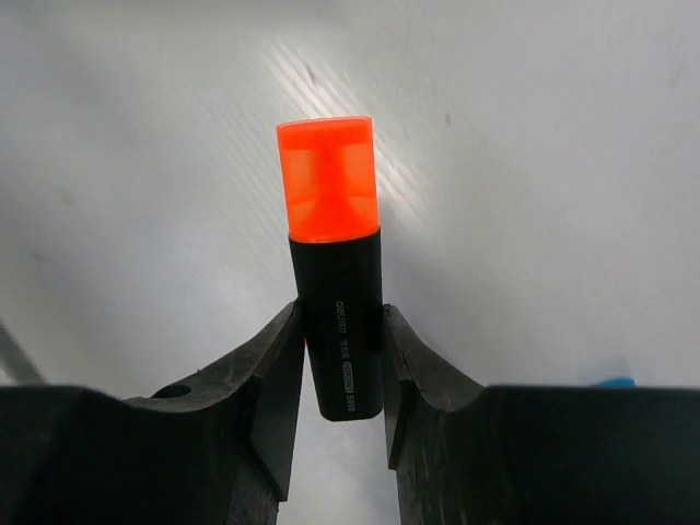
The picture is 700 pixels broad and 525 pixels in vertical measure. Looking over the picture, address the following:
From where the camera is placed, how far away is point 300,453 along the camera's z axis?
0.807 ft

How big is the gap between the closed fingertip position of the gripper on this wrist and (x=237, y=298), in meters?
0.118

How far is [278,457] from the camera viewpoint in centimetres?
9.5

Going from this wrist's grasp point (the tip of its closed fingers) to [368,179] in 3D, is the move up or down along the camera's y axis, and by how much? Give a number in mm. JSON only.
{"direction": "up", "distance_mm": 42}

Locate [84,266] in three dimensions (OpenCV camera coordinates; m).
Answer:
(-0.167, 0.004, 0.259)

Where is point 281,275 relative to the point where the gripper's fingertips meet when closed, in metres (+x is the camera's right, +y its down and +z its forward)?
(-0.038, -0.010, 0.095)

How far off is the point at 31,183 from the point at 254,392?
0.270 metres

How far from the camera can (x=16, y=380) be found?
0.266 meters

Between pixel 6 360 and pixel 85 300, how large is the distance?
68 millimetres

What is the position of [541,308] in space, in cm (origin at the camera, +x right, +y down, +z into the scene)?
(9.7, 2.6, 22.8)

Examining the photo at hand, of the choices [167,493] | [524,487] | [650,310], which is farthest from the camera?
[650,310]

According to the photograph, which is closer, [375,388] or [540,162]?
[375,388]

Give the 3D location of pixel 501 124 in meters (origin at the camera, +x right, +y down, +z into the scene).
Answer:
(0.076, -0.072, 0.228)

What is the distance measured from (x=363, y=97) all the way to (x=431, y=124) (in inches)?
1.58

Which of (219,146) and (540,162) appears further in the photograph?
(219,146)

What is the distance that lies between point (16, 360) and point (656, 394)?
33.8 cm

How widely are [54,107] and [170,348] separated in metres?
0.163

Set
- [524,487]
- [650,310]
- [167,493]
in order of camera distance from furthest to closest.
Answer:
[650,310]
[167,493]
[524,487]

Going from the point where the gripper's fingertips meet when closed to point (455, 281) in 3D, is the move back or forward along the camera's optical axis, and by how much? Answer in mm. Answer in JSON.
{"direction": "forward", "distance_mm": 84}

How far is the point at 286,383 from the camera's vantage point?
0.345ft

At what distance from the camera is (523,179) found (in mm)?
228

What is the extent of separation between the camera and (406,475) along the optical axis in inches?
2.33

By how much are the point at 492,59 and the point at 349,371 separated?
0.184 m

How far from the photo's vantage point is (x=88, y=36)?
0.254 metres

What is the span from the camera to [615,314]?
0.224 metres

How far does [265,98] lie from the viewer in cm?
24.3
